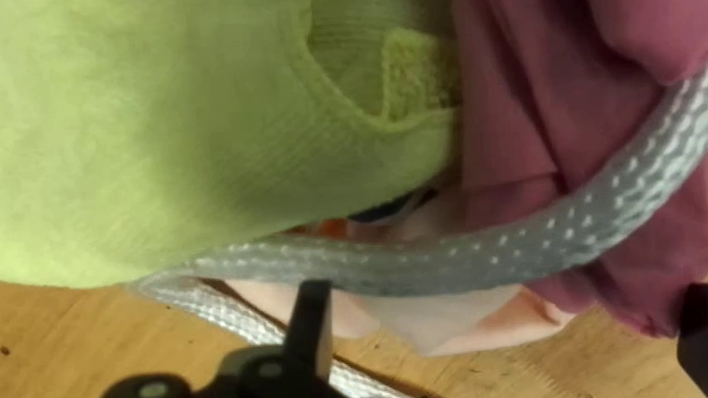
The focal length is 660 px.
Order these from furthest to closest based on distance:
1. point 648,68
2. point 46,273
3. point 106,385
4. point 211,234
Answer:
1. point 106,385
2. point 46,273
3. point 211,234
4. point 648,68

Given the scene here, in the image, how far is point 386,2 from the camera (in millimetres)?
146

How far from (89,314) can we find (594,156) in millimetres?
248

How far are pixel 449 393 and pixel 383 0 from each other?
0.225 metres

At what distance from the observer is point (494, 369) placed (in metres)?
0.310

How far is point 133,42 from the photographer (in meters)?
0.161

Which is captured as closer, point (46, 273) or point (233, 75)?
point (233, 75)

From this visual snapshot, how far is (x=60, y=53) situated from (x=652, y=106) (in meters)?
0.141

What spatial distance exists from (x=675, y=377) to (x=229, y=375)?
263mm

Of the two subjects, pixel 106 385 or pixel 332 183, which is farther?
pixel 106 385

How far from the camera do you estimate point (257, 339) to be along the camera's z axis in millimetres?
296

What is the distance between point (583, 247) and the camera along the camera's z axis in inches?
5.42

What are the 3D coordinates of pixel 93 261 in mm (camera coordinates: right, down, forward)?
(-64, 15, 163)

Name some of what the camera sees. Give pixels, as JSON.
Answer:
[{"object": "white rope", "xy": [615, 203]}]

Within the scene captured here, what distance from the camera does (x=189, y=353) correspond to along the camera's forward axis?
0.311m

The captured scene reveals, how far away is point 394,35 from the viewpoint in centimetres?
14.0

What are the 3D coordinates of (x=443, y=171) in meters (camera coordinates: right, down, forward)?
(0.020, -0.006, 0.148)

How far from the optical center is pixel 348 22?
144mm
